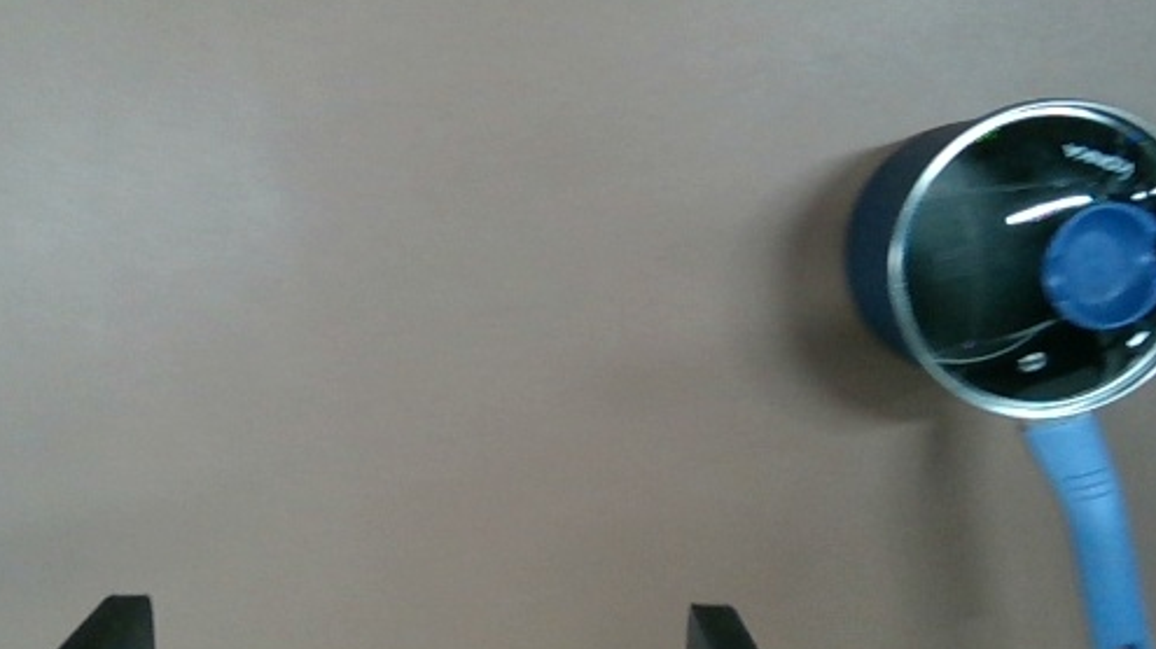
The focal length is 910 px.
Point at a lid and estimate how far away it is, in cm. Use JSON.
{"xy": [1082, 255], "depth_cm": 44.5}
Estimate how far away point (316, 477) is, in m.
0.59
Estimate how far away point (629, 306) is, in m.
0.58
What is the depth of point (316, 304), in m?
0.58
